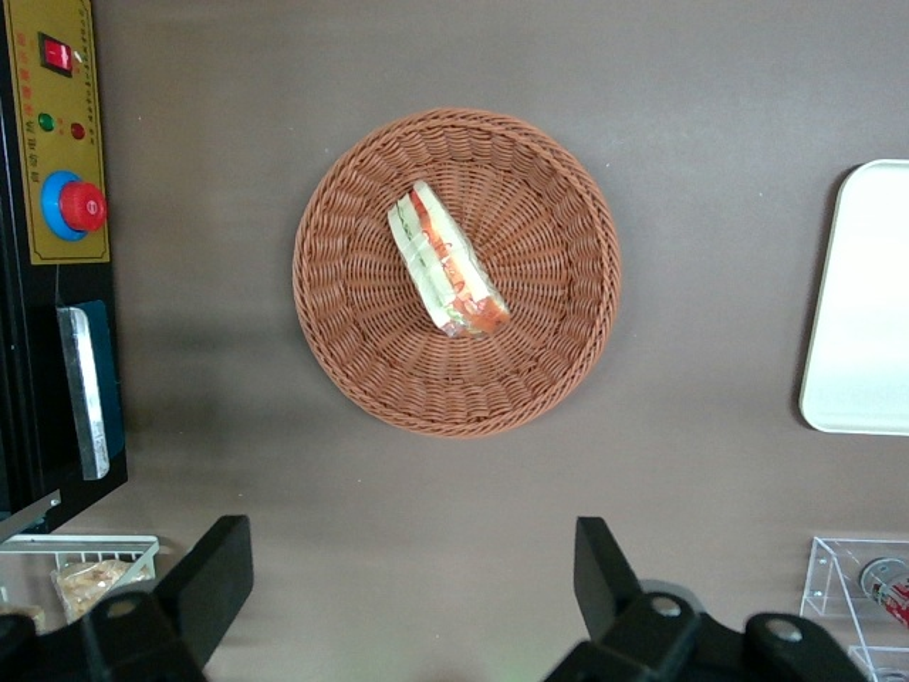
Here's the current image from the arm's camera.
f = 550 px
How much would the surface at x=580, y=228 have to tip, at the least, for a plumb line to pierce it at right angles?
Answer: 61 deg
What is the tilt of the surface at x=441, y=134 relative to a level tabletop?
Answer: 58 deg
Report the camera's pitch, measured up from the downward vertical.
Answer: 12 deg
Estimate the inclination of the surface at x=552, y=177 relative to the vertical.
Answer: 25 deg
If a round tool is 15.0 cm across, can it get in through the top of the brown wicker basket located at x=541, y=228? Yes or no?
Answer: yes
